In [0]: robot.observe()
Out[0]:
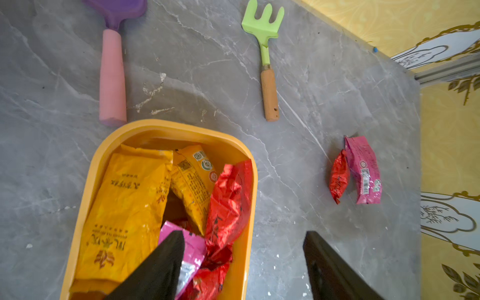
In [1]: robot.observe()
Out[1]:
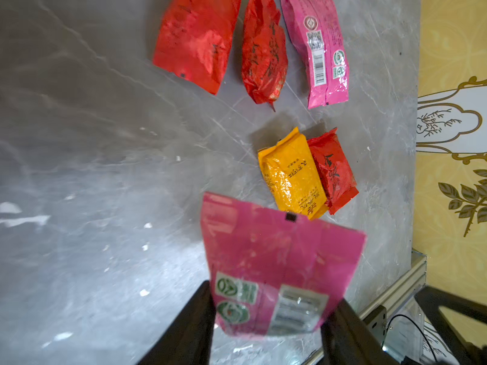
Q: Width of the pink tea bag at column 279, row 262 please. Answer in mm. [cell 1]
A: It's about 48 mm across.
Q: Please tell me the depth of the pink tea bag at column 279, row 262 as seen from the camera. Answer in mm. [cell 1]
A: Estimated at 67 mm.
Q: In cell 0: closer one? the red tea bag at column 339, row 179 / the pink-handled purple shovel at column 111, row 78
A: The pink-handled purple shovel, it seems.
